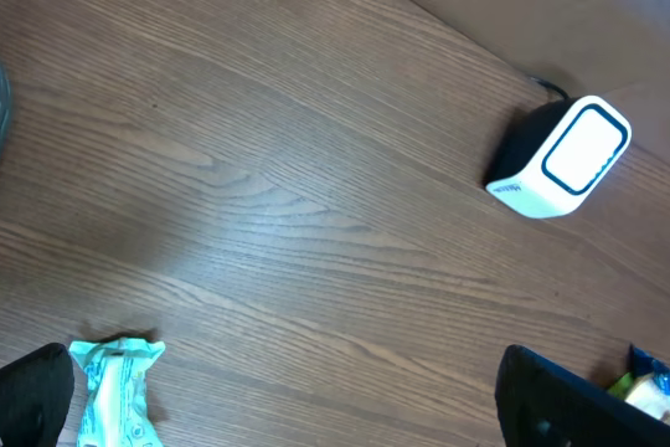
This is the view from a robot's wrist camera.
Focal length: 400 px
The z-distance from the camera to the teal packet at column 123, row 392 is 336 millimetres.
In the photo, the teal packet at column 123, row 392 is found to the left of the gripper.
To be aimed dead at the teal packet at column 123, row 392, I should move in my camera view down.
